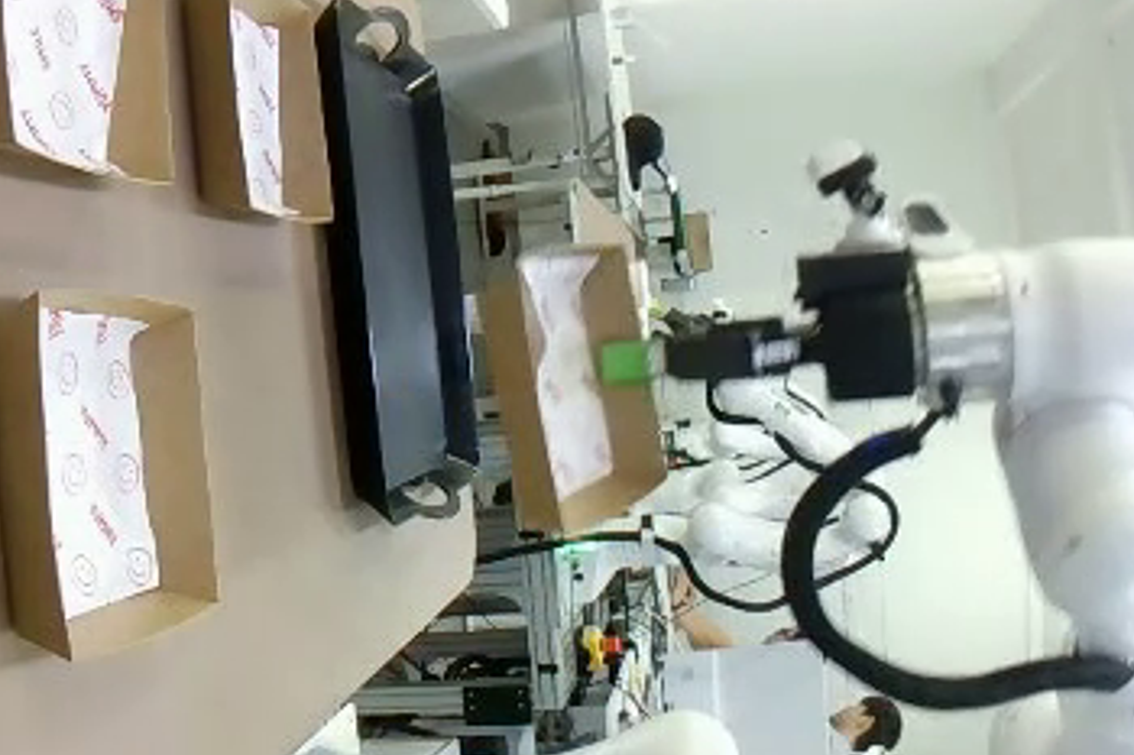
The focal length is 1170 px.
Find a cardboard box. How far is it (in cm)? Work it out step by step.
Pixel: (163, 351)
Endpoints: (86, 292), (117, 650)
Apparent size = √((117 − 86)² + (650 − 292)²) = 359 px
Physical size ≈ 15.6 cm
Distance = focal length × physical size / apparent size = 1170 × 15.6 / 359 = 50.8 cm
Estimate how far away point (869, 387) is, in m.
0.607
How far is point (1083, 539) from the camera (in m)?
0.552
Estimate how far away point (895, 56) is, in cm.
424.2
